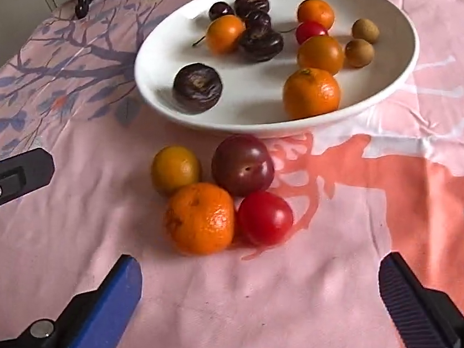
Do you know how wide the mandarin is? Approx. 40 mm.
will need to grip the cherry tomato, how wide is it Approx. 33 mm.
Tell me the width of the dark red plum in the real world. Approx. 38 mm.
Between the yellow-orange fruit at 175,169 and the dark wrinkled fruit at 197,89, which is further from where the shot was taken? The dark wrinkled fruit.
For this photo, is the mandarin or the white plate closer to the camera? The mandarin.
